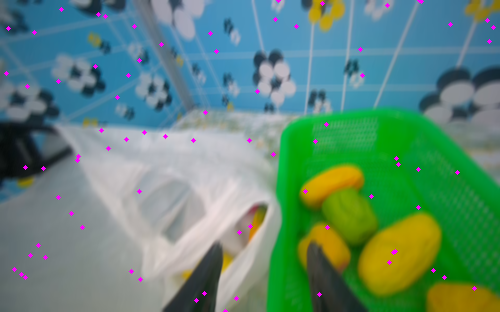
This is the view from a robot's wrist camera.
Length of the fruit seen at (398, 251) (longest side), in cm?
Approximately 11.8 centimetres.
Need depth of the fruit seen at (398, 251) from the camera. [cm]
Approximately 22.0 centimetres.
